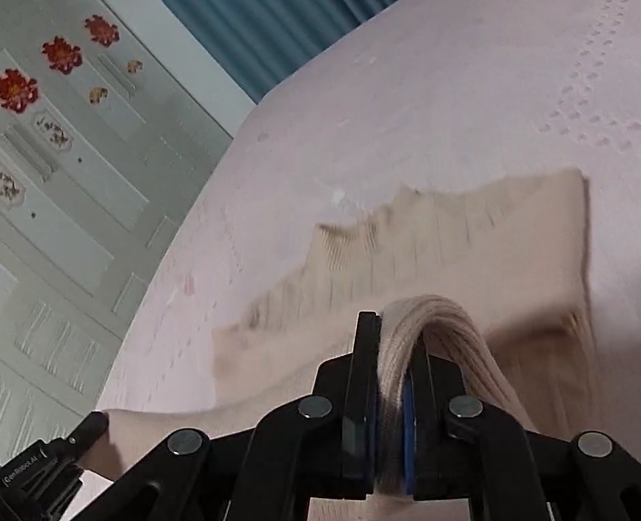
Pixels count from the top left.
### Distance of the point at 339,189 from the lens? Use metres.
0.586 m

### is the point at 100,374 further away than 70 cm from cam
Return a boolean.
True

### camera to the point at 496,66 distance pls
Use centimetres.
49.9 cm

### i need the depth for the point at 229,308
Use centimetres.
59.5 cm

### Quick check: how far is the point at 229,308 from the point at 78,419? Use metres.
1.272 m

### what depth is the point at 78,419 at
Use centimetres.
136.9 cm

